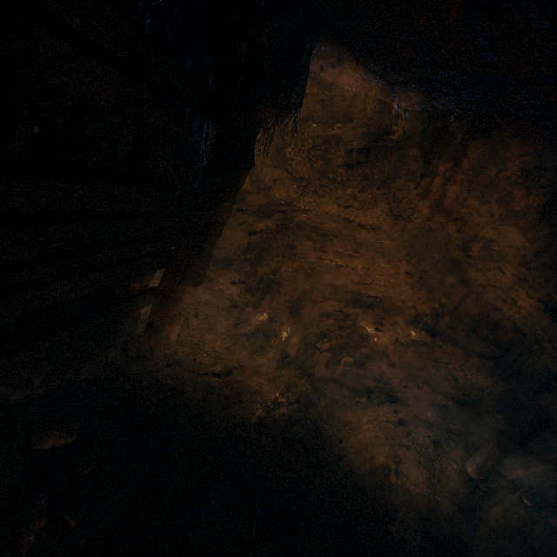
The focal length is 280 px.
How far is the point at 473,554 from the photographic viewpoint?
349cm

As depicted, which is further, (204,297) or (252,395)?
(204,297)

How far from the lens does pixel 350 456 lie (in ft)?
13.2

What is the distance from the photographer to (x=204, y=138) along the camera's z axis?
11.7ft

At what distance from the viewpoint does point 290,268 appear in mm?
5398

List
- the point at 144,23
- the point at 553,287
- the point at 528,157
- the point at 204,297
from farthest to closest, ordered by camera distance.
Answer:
1. the point at 204,297
2. the point at 553,287
3. the point at 528,157
4. the point at 144,23

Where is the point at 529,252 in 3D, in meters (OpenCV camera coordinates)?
(3.68, -0.38, 4.08)

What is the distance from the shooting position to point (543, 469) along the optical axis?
5.11m

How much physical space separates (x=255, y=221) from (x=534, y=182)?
163 inches

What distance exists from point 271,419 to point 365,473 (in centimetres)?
158

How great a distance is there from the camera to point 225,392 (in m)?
3.92

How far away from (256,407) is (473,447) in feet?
16.1

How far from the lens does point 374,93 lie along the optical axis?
4191 millimetres

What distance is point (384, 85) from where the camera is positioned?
11.8 feet

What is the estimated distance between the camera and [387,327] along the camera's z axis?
17.1 ft

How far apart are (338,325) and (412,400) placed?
7.91 ft

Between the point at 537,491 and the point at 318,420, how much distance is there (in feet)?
15.1

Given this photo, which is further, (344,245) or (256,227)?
(256,227)

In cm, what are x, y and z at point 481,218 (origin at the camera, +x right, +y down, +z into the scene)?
(304, -91, 417)

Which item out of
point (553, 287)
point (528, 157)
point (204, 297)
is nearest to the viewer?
point (528, 157)

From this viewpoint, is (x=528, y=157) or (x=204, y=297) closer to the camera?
(x=528, y=157)

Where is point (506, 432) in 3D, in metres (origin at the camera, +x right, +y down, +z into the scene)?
(3.81, 2.59, 4.66)

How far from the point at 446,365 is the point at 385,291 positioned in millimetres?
1945
